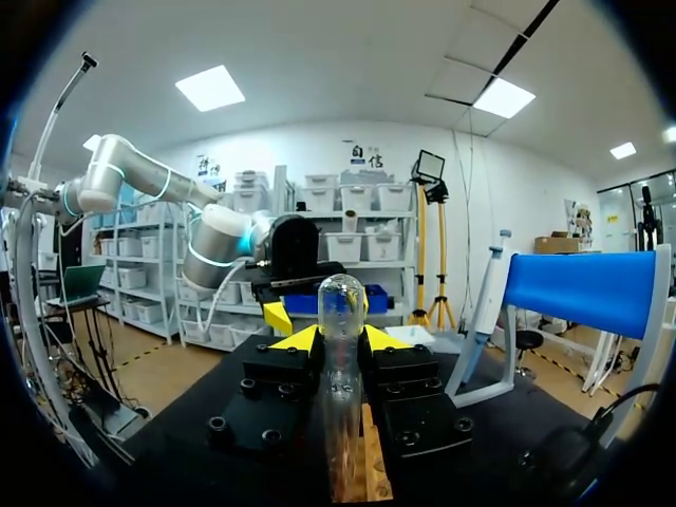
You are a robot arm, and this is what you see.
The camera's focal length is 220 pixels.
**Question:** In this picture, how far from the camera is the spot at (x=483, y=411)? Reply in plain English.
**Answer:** The spot at (x=483, y=411) has a depth from the camera of 0.24m.

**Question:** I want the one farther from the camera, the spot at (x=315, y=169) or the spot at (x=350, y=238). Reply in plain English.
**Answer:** Of the spot at (x=315, y=169) and the spot at (x=350, y=238), the one sitting further away is the spot at (x=315, y=169).

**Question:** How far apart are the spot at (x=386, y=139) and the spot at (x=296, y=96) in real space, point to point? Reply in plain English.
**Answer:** The distance of the spot at (x=386, y=139) from the spot at (x=296, y=96) is about 1.14m.

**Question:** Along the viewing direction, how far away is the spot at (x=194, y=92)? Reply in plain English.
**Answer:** Relative to the camera, the spot at (x=194, y=92) sits at a depth of 1.45m.

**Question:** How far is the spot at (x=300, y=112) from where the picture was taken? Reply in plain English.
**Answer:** From the viewpoint of this photo, the spot at (x=300, y=112) is 2.21m away.

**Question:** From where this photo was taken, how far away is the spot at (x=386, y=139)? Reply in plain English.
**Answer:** The z-distance from the camera to the spot at (x=386, y=139) is 2.38m.

